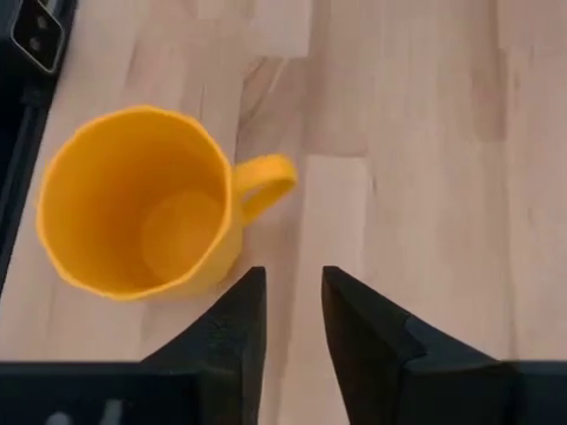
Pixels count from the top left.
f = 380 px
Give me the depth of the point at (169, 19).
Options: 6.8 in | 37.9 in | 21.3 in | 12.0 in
12.0 in
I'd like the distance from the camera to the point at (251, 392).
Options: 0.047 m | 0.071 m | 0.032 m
0.071 m
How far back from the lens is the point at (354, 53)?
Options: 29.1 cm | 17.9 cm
29.1 cm
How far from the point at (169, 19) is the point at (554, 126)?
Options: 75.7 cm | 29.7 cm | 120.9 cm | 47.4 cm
29.7 cm
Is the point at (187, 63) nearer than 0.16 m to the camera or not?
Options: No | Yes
No
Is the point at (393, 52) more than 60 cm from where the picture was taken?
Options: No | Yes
No
